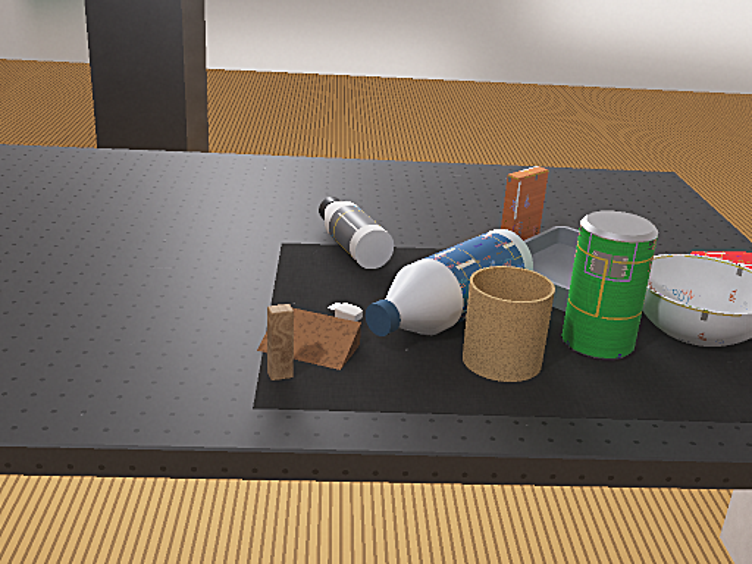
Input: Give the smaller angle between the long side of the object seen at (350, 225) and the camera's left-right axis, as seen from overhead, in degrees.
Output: 66°
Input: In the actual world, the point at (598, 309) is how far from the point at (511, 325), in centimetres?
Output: 9.4 cm
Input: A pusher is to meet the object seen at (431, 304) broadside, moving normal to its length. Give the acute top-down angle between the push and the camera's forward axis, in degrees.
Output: 47°
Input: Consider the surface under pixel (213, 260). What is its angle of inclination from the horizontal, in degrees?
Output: 0°
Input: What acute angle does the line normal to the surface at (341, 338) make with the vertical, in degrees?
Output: 25°
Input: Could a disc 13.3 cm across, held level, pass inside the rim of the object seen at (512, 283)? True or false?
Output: false
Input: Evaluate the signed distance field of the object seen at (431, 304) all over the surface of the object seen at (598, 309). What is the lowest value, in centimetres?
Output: 6.0 cm
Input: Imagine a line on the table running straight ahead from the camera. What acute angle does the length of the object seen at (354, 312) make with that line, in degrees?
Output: 58°
